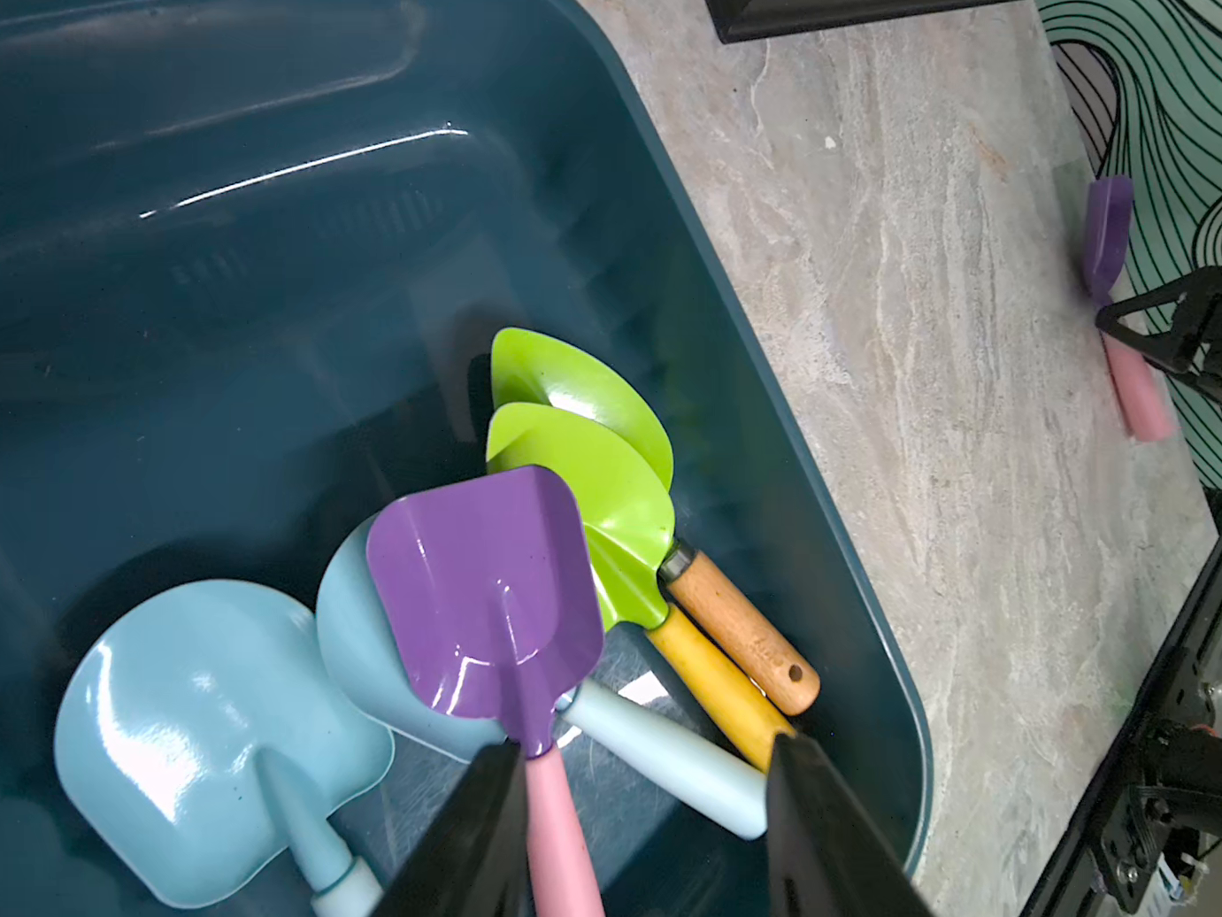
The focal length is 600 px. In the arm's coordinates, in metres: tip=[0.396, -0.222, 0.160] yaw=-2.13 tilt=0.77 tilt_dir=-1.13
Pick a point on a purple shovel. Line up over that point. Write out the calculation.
Purple shovel: at (473, 550)
Spot straight below the gripper: (480, 638)
Offset right in the picture ≈ -0.006 m
Offset up in the picture ≈ 0.028 m
Picture right, in the arm's axes = (cos(yaw), sin(yaw)) = (cos(-2.13), sin(-2.13)) = (-0.531, -0.848)
Picture up, in the arm's axes = (-sin(yaw), cos(yaw)) = (0.848, -0.531)
Move = offset right × picture right + offset up × picture up = -0.006 × (-0.531, -0.848) + 0.028 × (0.848, -0.531) = (0.027, -0.010) m
New position = tip + move = (0.396, -0.222) + (0.027, -0.010) = (0.423, -0.232) m
Distance to move = √(0.027² + (-0.010)²) = 0.029 m
Already lined up (within 0.02 m)? 0.029 ≥ 0.02, so no
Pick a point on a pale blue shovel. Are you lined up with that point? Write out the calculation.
Pale blue shovel: at (214, 745)
Spot straight below the gripper: (480, 638)
Offset right in the picture ≈ -0.075 m
Offset up in the picture ≈ -0.027 m
Picture right, in the arm's axes = (cos(yaw), sin(yaw)) = (cos(-2.13), sin(-2.13)) = (-0.531, -0.848)
Picture up, in the arm's axes = (-sin(yaw), cos(yaw)) = (0.848, -0.531)
Move = offset right × picture right + offset up × picture up = -0.075 × (-0.531, -0.848) + (-0.027) × (0.848, -0.531) = (0.017, 0.078) m
New position = tip + move = (0.396, -0.222) + (0.017, 0.078) = (0.413, -0.144) m
Distance to move = √(0.017² + 0.078²) = 0.080 m
Lined up (within 0.02 m)? 0.080 ≥ 0.02, so no
